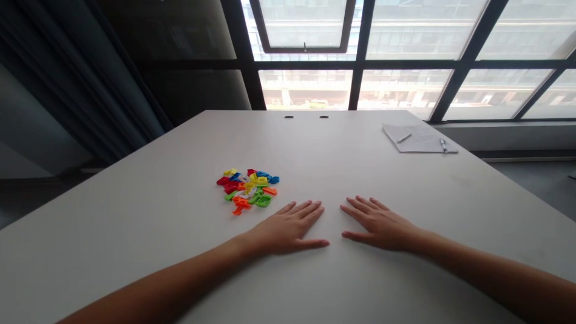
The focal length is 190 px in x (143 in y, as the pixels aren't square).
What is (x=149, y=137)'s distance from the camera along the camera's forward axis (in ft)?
5.868

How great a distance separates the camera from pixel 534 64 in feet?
4.460

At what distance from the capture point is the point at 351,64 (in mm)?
1380

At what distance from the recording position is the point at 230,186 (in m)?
0.534

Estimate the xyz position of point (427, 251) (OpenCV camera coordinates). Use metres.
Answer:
(0.227, 0.194, 0.266)

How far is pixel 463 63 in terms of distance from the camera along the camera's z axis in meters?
1.286

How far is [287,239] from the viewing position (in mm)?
339

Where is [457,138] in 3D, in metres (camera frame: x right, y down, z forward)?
(1.471, -0.276, 1.441)

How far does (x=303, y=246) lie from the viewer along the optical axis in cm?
33.9

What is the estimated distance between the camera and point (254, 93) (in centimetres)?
166.1

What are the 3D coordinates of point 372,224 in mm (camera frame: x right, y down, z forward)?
(161, 159, 333)

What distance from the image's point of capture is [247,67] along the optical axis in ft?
5.059

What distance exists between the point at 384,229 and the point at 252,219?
284 millimetres
